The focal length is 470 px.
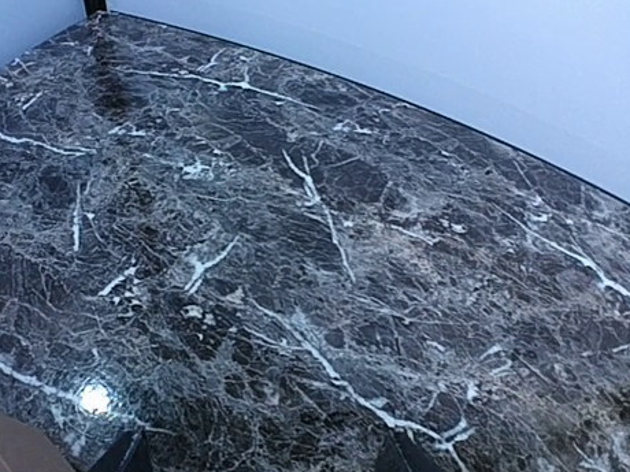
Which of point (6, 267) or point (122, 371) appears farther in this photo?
point (6, 267)

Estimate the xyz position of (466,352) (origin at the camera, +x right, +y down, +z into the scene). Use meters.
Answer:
(0.122, 0.093, 0.356)

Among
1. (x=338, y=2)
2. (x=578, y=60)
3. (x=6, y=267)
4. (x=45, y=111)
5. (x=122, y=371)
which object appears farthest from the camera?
(x=338, y=2)

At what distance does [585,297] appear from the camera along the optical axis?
0.40 meters

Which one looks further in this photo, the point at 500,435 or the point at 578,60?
the point at 578,60

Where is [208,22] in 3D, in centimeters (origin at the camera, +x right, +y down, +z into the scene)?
(-15.8, -32.8, 65.6)

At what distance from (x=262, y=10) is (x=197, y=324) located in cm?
46.3

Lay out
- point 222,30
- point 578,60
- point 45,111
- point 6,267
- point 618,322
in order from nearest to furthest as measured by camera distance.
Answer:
point 6,267 < point 618,322 < point 578,60 < point 45,111 < point 222,30

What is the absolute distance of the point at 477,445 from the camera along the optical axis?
30.7 cm

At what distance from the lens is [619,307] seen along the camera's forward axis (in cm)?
40.2

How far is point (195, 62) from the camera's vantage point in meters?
0.58

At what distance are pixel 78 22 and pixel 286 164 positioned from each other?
19.17 inches

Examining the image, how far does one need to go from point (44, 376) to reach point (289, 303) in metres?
0.20

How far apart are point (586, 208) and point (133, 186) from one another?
0.50m

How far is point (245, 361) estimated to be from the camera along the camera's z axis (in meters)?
0.33

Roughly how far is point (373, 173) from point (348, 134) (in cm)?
6.3

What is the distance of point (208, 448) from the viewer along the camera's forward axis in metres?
0.29

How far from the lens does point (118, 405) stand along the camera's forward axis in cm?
29.4

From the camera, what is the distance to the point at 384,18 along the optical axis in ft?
1.76

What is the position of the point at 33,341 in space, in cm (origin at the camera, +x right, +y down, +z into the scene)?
(-21.6, 8.5, 31.2)

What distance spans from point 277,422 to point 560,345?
251 millimetres

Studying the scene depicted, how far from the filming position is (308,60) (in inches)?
24.65

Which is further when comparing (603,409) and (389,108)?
(389,108)
